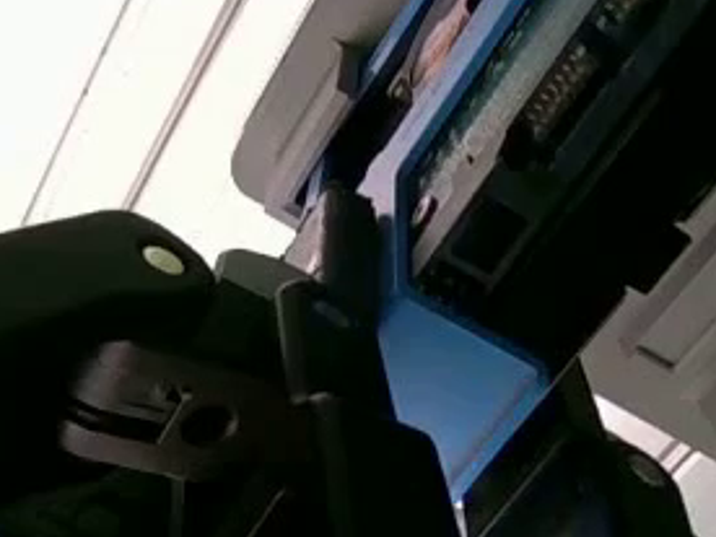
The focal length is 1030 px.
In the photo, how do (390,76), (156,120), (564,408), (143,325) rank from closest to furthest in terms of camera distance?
(143,325) < (564,408) < (390,76) < (156,120)

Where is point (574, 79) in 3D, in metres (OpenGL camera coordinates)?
(0.023, 0.020, -0.110)

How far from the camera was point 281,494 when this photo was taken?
92 mm

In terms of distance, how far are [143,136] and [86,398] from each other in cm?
18.1

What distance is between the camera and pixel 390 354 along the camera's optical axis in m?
0.121

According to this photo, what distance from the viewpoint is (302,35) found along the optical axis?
10.03 inches

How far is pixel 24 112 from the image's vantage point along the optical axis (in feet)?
0.888

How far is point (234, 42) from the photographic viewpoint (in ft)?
0.858

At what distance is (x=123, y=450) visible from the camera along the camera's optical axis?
0.340ft

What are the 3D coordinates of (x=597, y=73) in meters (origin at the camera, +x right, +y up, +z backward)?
(0.025, 0.020, -0.109)

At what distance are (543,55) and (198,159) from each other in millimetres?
170

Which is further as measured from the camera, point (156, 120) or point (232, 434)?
point (156, 120)

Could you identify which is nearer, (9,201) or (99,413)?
(99,413)

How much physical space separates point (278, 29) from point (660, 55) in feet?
0.541

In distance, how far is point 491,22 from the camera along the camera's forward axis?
0.475ft

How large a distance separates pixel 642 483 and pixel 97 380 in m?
0.060

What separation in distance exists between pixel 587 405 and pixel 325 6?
0.152 m

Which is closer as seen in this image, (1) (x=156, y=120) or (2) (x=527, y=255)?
(2) (x=527, y=255)

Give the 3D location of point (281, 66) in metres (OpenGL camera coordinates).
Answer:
(-0.019, 0.049, -0.258)

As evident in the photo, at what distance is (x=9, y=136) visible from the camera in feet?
0.898

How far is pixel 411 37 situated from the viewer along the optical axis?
0.743ft

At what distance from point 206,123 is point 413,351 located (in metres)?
0.163

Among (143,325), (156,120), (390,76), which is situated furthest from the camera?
(156,120)
